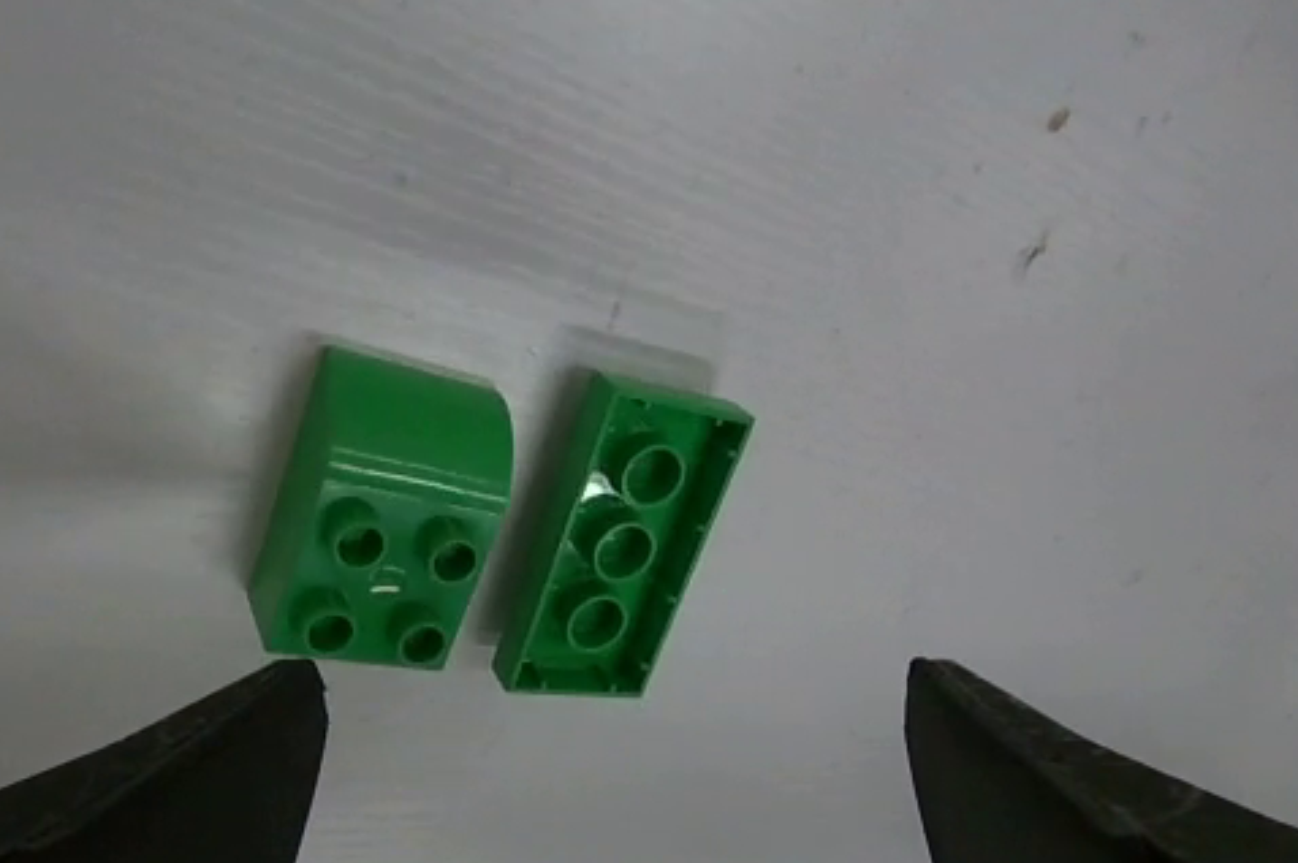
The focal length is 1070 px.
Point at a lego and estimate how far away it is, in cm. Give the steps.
Position in the image: (389, 508)
Opposite edges: (342, 660), (432, 369)
Size in pixels = √((432 − 342)² + (660 − 369)²) = 305 px
Physical size ≈ 5.0 cm
Depth = focal length × physical size ÷ size in pixels = 1070 × 5.0 ÷ 305 = 17.5 cm
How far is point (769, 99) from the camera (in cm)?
18.2
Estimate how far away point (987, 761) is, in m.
0.11
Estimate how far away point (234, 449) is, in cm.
17.0
